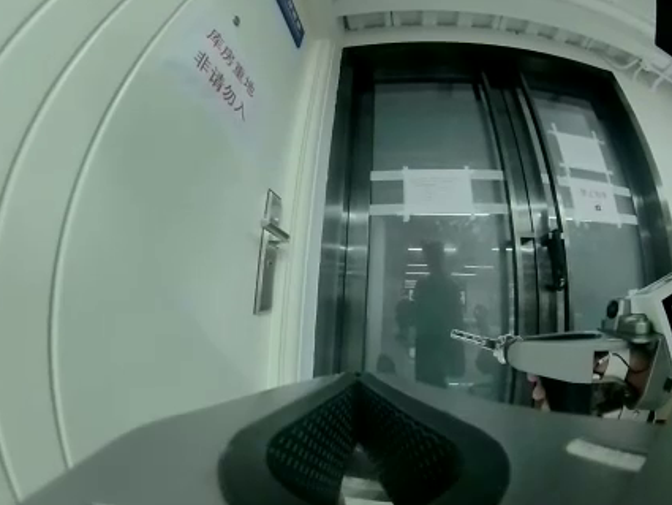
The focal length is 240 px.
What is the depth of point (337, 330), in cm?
96.6
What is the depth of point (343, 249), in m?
1.083
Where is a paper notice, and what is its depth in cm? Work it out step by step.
Location: (429, 190)
Endpoints: (403, 191), (470, 191)
Size in pixels = 470 − 403 = 67 px
True size ≈ 32.0 cm
Distance from the camera = focal length × true size ÷ size in pixels = 240 × 32.0 ÷ 67 = 114.6 cm
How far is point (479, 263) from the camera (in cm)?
98.5
